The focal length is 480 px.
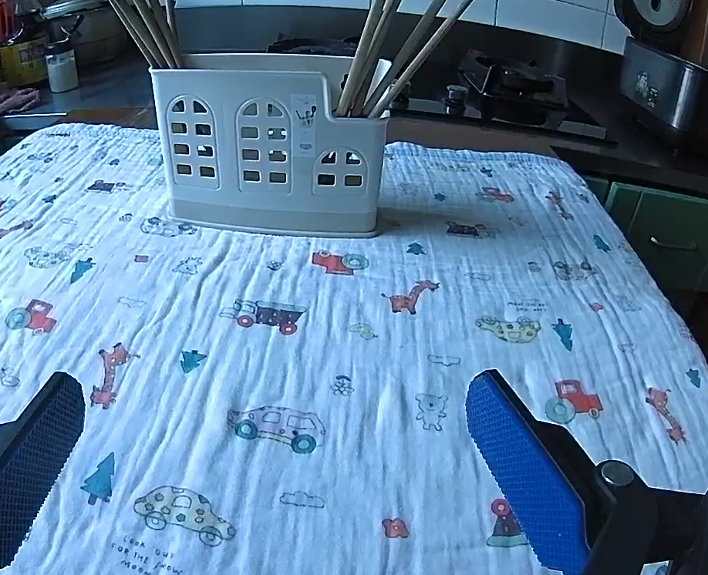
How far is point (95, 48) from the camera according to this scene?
896 mm

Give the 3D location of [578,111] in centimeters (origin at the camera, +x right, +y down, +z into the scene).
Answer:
(49.4, -35.6, 88.8)

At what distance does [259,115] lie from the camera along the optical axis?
0.341 m

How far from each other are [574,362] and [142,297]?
0.315 m

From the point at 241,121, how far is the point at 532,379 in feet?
0.934

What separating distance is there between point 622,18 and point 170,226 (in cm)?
110.6

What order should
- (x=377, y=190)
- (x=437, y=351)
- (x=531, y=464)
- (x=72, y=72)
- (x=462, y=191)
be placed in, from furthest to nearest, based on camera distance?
(x=72, y=72)
(x=462, y=191)
(x=377, y=190)
(x=437, y=351)
(x=531, y=464)

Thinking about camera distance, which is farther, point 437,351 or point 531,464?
point 437,351

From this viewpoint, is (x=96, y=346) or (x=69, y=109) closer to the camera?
(x=96, y=346)

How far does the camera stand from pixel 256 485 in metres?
0.223

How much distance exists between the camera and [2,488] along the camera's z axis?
59 mm

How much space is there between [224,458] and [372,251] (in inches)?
8.67

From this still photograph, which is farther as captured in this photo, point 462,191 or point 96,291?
point 462,191

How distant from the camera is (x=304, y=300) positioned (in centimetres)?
33.6

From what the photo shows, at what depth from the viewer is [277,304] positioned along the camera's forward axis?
0.331 metres

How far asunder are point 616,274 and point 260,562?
0.389m

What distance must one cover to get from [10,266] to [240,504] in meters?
0.292

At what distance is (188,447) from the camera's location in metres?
0.234

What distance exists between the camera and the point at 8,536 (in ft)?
0.189

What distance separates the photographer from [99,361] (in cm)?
27.1

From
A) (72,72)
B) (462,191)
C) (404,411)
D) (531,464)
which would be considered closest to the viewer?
(531,464)

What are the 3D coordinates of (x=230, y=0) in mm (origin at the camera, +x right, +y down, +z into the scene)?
(-294, -734, 1026)

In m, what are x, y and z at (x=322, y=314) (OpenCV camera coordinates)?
(-0.021, 0.018, 0.328)
